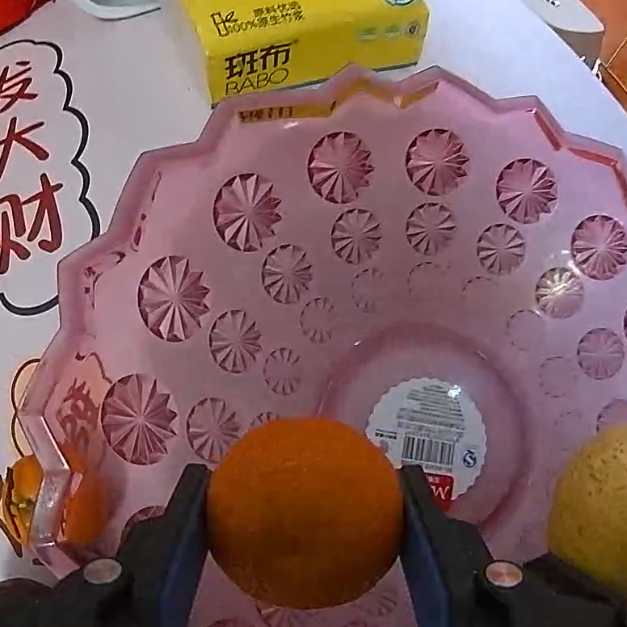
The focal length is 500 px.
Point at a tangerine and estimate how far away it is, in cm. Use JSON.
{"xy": [305, 500], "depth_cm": 9.4}
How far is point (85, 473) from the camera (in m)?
0.132
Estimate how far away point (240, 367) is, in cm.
18.6
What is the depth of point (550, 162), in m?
0.188
